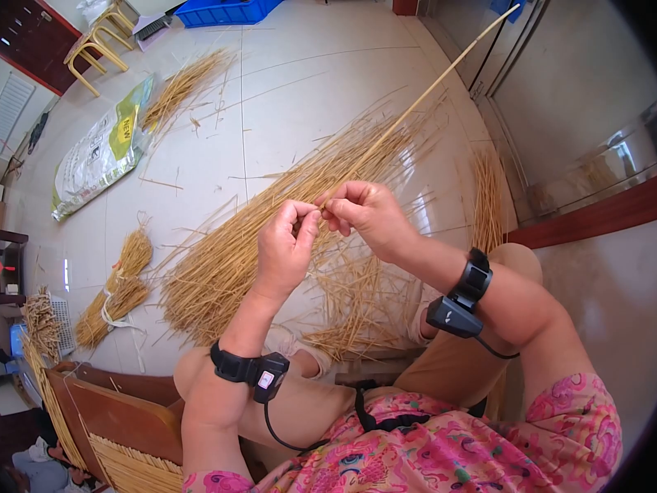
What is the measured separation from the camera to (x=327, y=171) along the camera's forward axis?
0.729m

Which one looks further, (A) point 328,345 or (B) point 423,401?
(A) point 328,345

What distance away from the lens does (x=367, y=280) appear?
716 mm

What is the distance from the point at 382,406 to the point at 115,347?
1.123 meters

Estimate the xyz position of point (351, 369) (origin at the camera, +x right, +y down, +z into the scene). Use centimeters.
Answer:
(7.2, 35.5, 66.6)

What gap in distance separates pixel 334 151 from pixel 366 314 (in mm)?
505

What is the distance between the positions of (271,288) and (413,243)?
0.170 m

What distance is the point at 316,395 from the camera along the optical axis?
1.391 ft

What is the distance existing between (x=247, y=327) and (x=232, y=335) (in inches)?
0.90

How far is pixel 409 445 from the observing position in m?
0.220

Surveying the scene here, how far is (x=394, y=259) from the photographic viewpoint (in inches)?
11.20

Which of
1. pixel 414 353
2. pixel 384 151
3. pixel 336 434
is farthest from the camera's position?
pixel 384 151

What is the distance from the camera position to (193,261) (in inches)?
29.25

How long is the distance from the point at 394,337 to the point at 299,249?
1.781 feet

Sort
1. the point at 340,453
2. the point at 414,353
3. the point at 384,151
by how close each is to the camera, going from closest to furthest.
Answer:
the point at 340,453 < the point at 414,353 < the point at 384,151

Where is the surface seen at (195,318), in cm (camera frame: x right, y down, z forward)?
(-42.0, 23.5, 70.3)

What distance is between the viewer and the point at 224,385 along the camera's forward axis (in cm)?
26.1

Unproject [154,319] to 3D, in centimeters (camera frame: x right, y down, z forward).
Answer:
(-64.8, 28.2, 76.2)

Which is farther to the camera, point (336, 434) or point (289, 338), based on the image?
point (289, 338)

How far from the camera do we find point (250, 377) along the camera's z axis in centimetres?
27.8

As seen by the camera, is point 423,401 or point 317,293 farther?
point 317,293

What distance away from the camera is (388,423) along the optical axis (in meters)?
0.312

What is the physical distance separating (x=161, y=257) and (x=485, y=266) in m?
0.945
